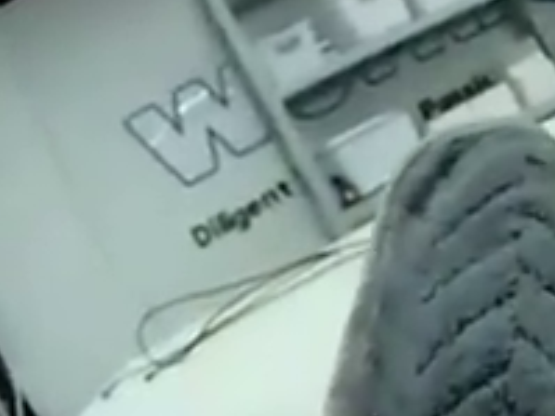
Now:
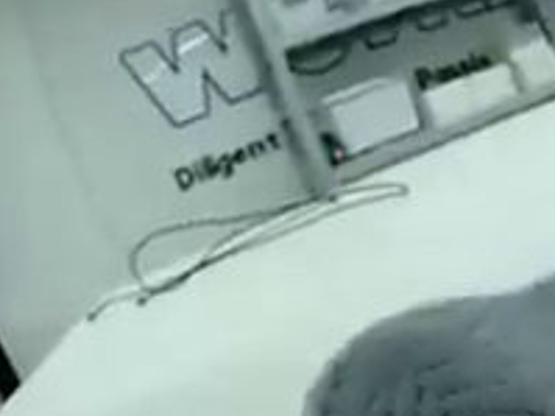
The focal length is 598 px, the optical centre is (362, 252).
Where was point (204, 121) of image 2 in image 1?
[215, 177]
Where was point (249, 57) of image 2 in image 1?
[251, 108]
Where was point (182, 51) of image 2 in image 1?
[184, 110]
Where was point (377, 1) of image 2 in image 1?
[369, 38]
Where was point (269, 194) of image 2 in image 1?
[281, 245]
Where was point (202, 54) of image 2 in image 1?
[203, 111]
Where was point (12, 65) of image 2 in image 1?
[18, 142]
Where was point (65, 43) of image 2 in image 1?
[68, 114]
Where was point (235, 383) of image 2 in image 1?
out of view
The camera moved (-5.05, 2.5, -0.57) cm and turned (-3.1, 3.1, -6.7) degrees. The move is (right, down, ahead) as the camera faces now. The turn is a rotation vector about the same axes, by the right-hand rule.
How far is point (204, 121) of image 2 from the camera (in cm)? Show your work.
In image 1: (215, 177)
Lens distortion: too large to triangulate
Depth ≈ 271.3 cm
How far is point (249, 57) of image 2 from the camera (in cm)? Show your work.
In image 1: (251, 108)
Lens distortion: too large to triangulate
Depth ≈ 273.7 cm
